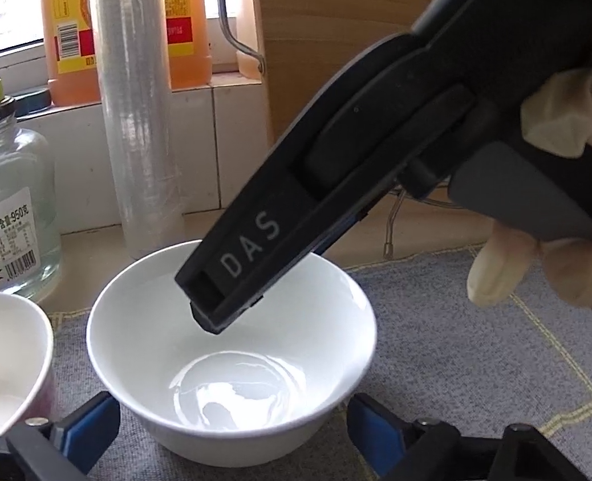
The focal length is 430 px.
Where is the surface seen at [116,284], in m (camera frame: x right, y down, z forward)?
(-0.076, 0.018, 0.169)

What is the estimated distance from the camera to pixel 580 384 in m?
0.201

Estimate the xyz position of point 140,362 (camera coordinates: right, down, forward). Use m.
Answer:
(-0.066, 0.052, 0.168)

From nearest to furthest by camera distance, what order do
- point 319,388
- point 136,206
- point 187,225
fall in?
1. point 319,388
2. point 136,206
3. point 187,225

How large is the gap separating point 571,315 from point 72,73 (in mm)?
417

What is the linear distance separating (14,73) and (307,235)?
427 mm

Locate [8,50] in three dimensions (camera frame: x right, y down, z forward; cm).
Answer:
(-29.6, -22.1, 34.9)

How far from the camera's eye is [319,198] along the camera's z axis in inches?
3.30

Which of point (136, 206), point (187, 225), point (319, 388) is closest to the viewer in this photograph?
point (319, 388)

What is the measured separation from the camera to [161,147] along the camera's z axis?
0.269 m

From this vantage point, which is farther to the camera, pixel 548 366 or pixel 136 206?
pixel 136 206

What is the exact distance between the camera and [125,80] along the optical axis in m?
0.237

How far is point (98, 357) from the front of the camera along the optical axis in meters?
0.136

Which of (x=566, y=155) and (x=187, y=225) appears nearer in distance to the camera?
(x=566, y=155)

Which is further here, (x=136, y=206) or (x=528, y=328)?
(x=136, y=206)

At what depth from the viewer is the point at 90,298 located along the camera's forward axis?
0.836ft

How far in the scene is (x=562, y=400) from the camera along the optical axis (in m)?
0.191

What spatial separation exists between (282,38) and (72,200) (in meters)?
0.214

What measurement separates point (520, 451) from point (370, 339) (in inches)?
2.99

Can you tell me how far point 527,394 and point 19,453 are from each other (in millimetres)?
228

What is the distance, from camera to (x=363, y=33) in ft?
0.900

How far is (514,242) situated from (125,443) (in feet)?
0.563

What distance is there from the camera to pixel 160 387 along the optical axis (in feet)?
0.569
